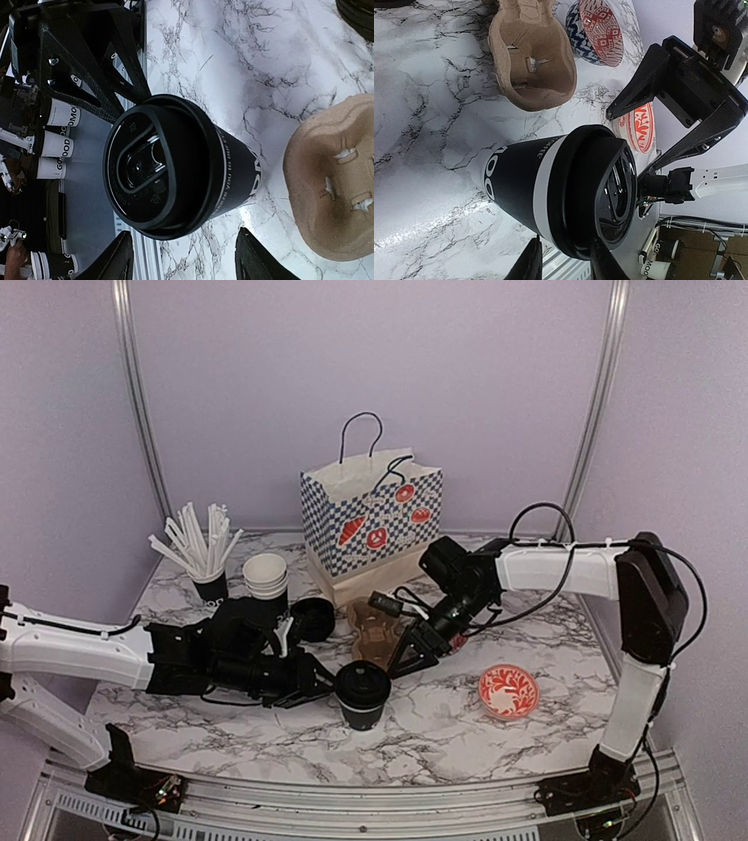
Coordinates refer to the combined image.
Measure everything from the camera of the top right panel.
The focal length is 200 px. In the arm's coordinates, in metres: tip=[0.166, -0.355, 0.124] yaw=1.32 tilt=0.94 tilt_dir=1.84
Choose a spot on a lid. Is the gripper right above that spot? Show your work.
Lid: at (608, 193)
Going straight down, the gripper lands at: (566, 246)
Error right in the picture: about 0.024 m
Error up in the picture: about 0.026 m
Picture right, in the arm's axes = (cos(yaw), sin(yaw)) = (cos(1.32), sin(1.32)) = (0.248, 0.969)
Picture up, in the arm's axes = (-sin(yaw), cos(yaw)) = (-0.969, 0.248)
Move = error right * picture right + error up * picture up = 0.024 * (0.248, 0.969) + 0.026 * (-0.969, 0.248) = (-0.019, 0.030) m
Target = tip + move = (0.166, -0.355) + (-0.019, 0.030) = (0.147, -0.325) m
Distance to move = sqrt((-0.019)^2 + 0.030^2) = 0.036 m
Lined up (within 0.02 m)? 0.036 >= 0.02, so no
